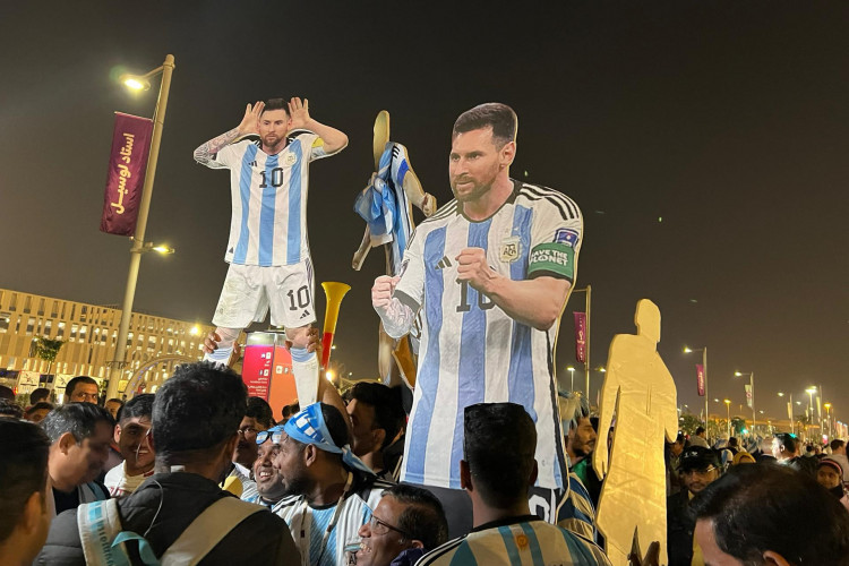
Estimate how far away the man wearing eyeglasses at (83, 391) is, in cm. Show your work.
Edges: (64, 391), (99, 391)
Physical span ≈ 35.4 cm
Span in pixels = 99 - 64 = 35 px
Focal length ≈ 610 px
Distance = focal length * physical span / span in pixels = 610 * 35.4 / 35 = 617.0 cm
